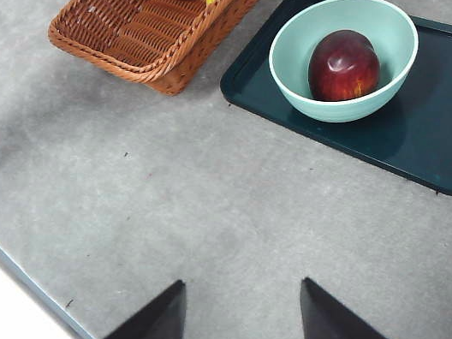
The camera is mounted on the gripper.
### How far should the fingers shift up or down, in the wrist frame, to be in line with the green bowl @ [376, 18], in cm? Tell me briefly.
Around 9.7 centimeters up, I think.

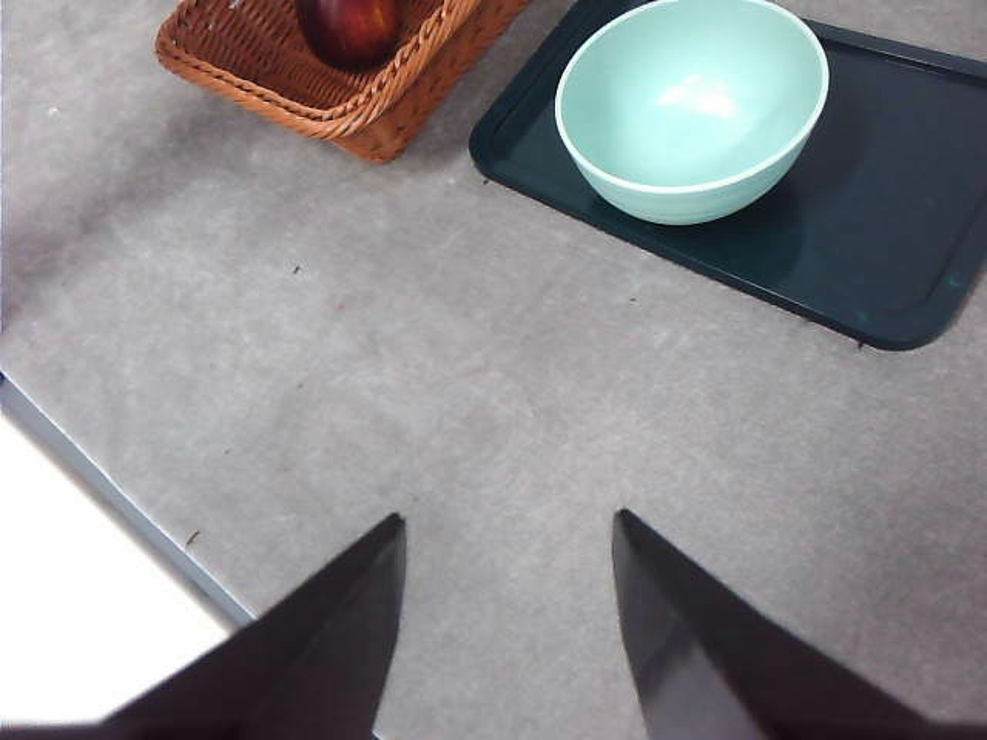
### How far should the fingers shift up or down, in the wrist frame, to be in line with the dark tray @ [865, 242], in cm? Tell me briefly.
Around 0.9 centimeters up, I think.

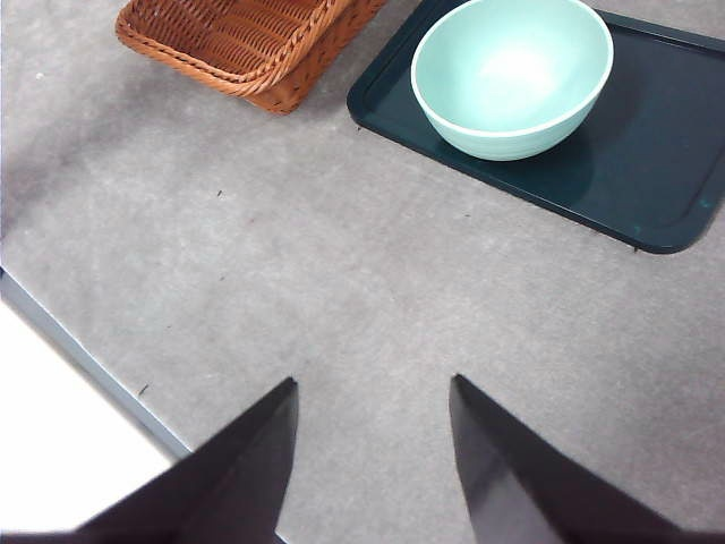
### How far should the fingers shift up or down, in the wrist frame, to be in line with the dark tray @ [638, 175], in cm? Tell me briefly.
Around 1.2 centimeters up, I think.

